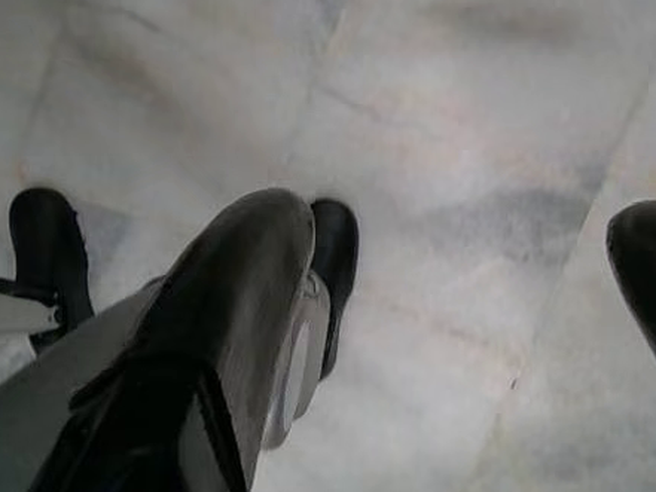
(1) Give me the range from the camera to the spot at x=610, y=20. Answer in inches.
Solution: I'd say 22.6 in.
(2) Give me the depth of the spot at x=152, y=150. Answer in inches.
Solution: Its depth is about 25.0 in.
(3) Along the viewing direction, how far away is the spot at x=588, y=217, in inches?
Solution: Looks like 23.8 in.
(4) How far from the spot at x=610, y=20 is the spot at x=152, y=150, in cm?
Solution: Close to 48.3 cm.
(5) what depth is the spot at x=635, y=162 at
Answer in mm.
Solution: Somewhere near 592 mm.
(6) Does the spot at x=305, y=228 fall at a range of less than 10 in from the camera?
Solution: yes
